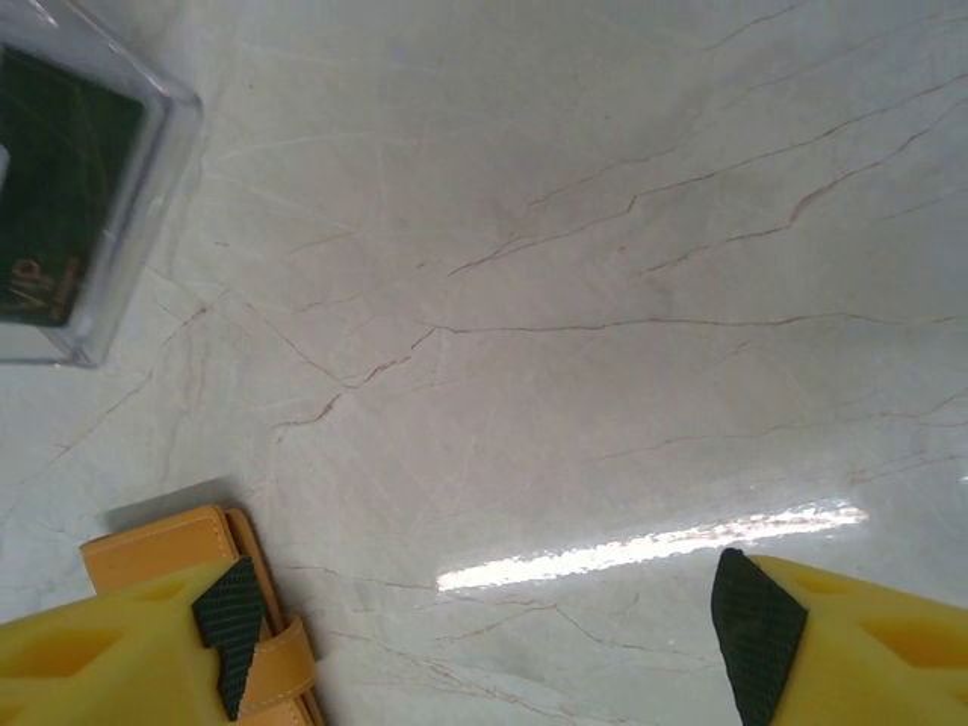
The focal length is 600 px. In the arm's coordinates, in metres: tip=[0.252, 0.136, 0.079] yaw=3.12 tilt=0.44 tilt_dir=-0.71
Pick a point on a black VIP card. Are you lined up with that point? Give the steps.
Black VIP card: at (68, 129)
Going straight down, the gripper lands at: (576, 449)
Error right in the picture ≈ -0.138 m
Error up in the picture ≈ 0.089 m
Picture right, in the arm's axes = (cos(yaw), sin(yaw)) = (cos(3.12), sin(3.12)) = (-1.000, 0.022)
Picture up, in the arm's axes = (-sin(yaw), cos(yaw)) = (-0.022, -1.000)
Move = error right × picture right + error up × picture up = -0.138 × (-1.000, 0.022) + 0.089 × (-0.022, -1.000) = (0.136, -0.092) m
Target = tip + move = (0.252, 0.136) + (0.136, -0.092) = (0.388, 0.044) m
Length of the move = √(0.136² + (-0.092)²) = 0.164 m
Lined up (within 0.02 m)? 0.164 ≥ 0.02, so no
